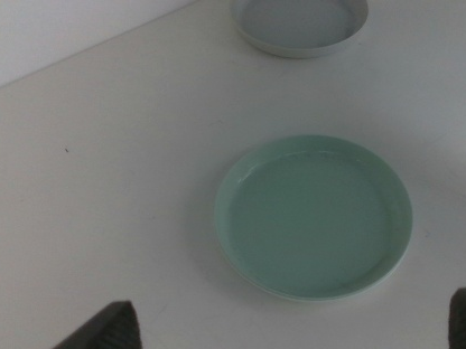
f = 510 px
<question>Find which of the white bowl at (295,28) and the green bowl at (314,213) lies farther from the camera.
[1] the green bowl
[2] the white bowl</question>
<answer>2</answer>
